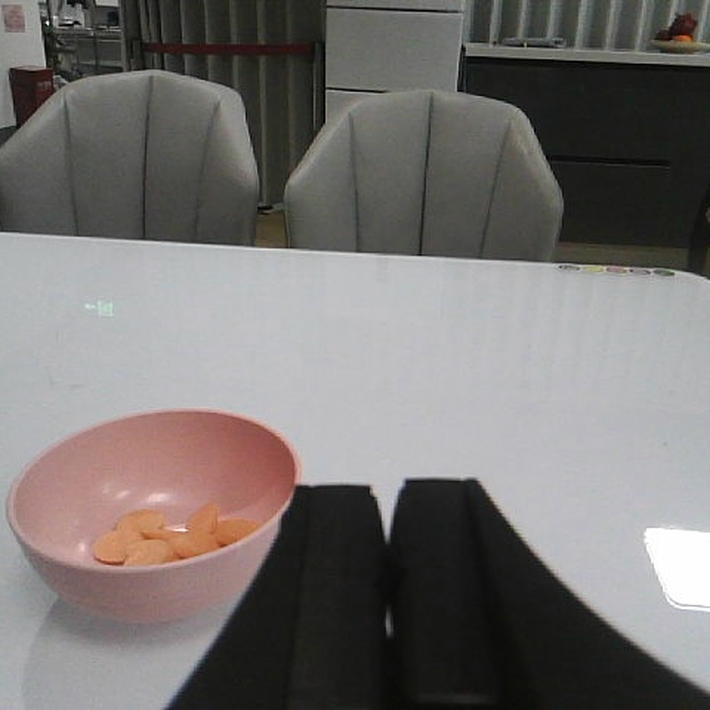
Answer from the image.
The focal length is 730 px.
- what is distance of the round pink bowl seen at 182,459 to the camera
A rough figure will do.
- 0.41 metres
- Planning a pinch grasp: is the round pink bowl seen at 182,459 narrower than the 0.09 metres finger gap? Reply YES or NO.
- NO
